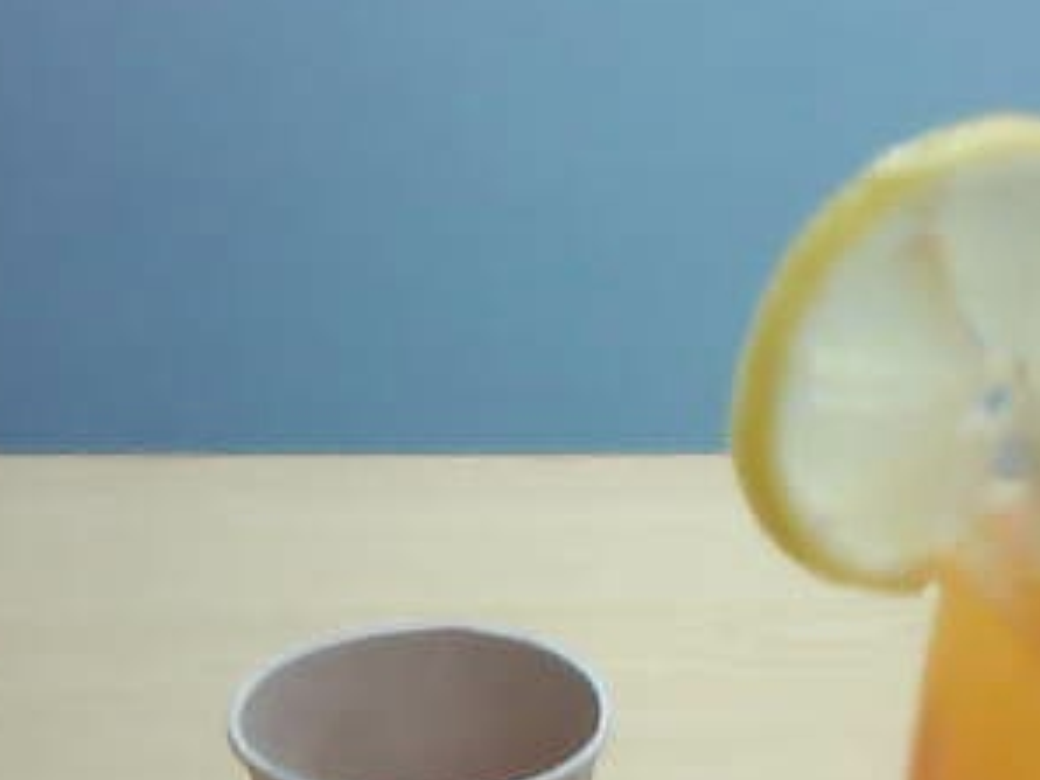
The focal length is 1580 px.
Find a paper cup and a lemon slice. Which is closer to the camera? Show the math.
Paper cup: pixel (421, 760), depth ≈ 35.5 cm
Lemon slice: pixel (1006, 323), depth ≈ 17.1 cm
Depths: 17.1 < 35.5
Closer to the camera: lemon slice
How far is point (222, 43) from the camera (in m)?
1.524
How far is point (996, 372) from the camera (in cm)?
17.4
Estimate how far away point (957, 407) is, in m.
0.175
